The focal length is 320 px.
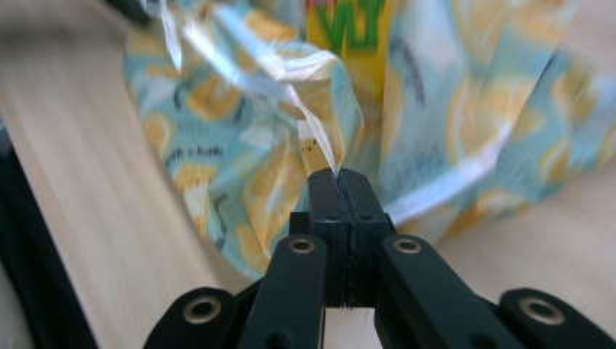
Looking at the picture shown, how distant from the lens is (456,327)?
0.05 m

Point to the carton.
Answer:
(349, 35)

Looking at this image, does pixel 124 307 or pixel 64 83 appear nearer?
pixel 124 307

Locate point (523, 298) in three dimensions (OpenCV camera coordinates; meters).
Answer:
(0.039, 0.022, 0.056)

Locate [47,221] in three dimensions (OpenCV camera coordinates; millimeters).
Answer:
(-159, 29, 191)

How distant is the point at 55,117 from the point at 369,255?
0.861ft

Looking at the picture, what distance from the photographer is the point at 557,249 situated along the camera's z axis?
17.6cm

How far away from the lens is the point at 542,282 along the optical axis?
0.17 m

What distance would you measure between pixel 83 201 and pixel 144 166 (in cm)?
4.1

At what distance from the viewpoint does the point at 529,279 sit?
16.8cm

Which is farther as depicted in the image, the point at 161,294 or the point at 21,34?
the point at 21,34

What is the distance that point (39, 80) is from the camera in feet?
0.83

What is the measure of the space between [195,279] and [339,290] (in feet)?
0.40

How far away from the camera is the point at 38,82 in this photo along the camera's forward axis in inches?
9.95

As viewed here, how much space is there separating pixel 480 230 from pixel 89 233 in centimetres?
23.0

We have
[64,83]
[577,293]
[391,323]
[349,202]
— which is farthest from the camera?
[64,83]

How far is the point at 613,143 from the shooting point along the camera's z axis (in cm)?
17.1

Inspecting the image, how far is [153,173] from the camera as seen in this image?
8.14 inches
